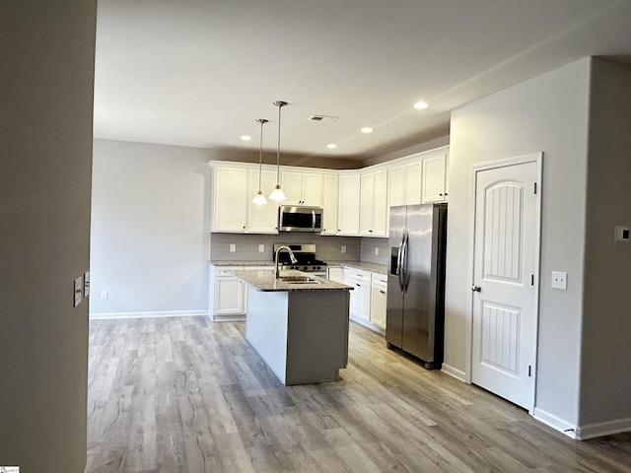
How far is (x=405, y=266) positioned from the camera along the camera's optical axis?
189 inches

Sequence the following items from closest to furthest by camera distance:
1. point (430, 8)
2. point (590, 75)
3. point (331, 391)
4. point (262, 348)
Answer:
1. point (430, 8)
2. point (590, 75)
3. point (331, 391)
4. point (262, 348)

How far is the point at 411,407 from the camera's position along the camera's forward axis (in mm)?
3486

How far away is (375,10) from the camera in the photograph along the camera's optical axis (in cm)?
250

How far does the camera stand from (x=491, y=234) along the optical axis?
12.7ft

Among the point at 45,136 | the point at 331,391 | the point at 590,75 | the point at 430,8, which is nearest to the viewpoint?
the point at 45,136

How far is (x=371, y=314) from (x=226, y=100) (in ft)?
11.4

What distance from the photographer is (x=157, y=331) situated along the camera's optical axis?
18.8 feet

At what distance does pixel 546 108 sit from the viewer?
3.35 meters

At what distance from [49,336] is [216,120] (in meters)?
3.93

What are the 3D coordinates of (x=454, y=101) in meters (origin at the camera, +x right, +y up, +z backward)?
(1.32, 1.28, -4.13)

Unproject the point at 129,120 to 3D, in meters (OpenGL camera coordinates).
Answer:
(-2.22, 1.39, -5.19)

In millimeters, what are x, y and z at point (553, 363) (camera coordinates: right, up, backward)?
(1785, -950, -3250)

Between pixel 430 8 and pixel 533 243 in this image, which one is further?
pixel 533 243

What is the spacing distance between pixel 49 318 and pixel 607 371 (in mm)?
3540

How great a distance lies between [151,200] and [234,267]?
1629 mm

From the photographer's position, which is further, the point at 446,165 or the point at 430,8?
the point at 446,165

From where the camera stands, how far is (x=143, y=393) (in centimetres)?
362

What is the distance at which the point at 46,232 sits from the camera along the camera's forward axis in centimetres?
145

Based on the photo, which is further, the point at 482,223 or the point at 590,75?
the point at 482,223

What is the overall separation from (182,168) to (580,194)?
17.7 ft

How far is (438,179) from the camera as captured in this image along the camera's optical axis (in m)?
5.00

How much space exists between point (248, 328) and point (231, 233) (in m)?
2.04
